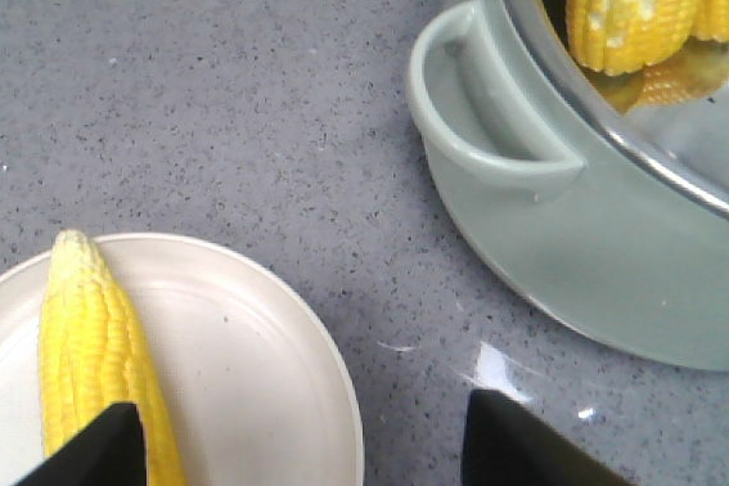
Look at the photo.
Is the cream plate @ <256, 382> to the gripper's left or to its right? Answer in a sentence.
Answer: Relative to the gripper, the cream plate @ <256, 382> is on the left.
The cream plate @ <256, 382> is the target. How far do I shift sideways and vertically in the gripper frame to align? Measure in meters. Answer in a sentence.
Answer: The gripper should go 0.019 metres to the left and 0.076 metres down.
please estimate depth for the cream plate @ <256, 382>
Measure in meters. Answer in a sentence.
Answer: The camera sees the cream plate @ <256, 382> at a depth of 0.285 metres.
